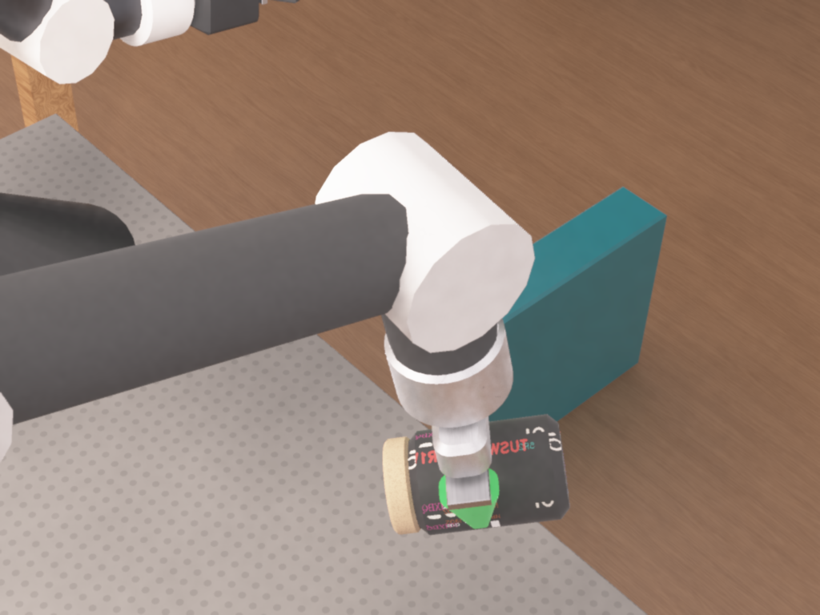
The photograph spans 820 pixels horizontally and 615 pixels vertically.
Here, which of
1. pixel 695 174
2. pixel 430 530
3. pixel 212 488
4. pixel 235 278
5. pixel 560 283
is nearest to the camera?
pixel 235 278

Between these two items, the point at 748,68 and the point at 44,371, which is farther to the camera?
the point at 748,68

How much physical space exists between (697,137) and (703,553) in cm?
86.3

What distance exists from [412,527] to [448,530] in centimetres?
2.1

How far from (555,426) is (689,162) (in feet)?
5.444

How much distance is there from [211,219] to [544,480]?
1.542m

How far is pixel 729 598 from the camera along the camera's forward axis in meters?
1.843

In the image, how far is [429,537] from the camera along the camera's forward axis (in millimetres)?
1045

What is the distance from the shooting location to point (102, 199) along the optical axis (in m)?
1.293

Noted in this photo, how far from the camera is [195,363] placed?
63.0 cm

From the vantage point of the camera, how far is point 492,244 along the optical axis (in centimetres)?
69.7

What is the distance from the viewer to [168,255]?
0.622m

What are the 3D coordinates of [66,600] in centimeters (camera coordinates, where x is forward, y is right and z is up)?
(100.1, -23.3, -19.9)

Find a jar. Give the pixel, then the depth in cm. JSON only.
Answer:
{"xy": [513, 464], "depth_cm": 84.9}

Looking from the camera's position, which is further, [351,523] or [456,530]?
[351,523]

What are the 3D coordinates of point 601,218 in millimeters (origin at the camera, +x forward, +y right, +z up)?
(1908, 248, 115)

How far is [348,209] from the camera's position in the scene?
2.249 feet

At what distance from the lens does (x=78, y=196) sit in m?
1.295
